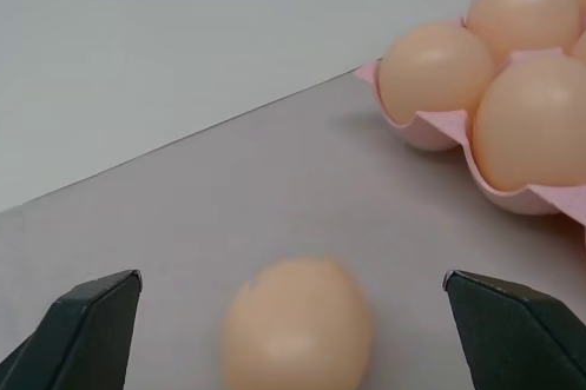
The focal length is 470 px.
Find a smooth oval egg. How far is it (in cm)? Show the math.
Position in the image: (435, 67)
Opposite edges: (378, 79), (492, 62)
Span in pixels = √((492 − 378)² + (79 − 62)²) = 115 px
Physical span ≈ 3.9 cm
Distance from the camera = focal length × physical span / span in pixels = 470 × 3.9 / 115 = 15.9 cm
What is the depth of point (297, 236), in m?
0.17
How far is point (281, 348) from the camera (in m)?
0.11
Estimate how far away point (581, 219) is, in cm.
13.0
